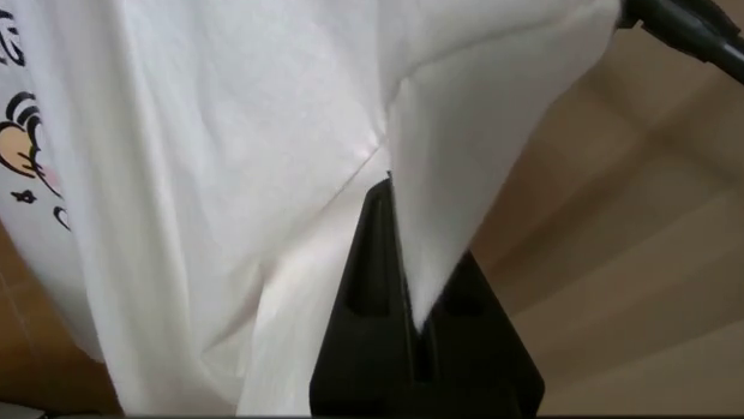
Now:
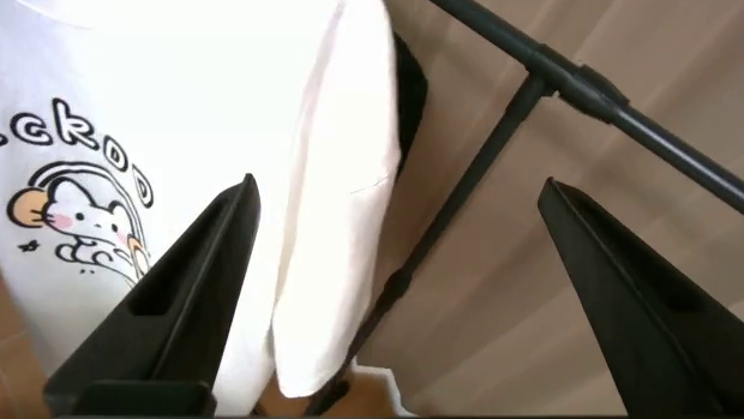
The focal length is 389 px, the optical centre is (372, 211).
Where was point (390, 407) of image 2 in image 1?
hidden
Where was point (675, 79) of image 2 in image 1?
out of view
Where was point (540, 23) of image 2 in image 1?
out of view
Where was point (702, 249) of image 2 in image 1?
out of view
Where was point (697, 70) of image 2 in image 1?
out of view
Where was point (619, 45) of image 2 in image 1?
out of view
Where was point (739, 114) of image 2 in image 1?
out of view
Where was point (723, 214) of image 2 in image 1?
out of view
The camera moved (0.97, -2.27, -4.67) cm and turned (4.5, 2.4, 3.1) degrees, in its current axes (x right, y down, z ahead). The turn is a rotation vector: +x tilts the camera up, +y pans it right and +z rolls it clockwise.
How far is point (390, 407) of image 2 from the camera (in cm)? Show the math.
In image 1: hidden, so can't triangulate
Depth ≈ 118.6 cm
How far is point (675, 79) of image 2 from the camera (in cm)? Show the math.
In image 1: out of view, so can't triangulate
Depth ≈ 45.9 cm
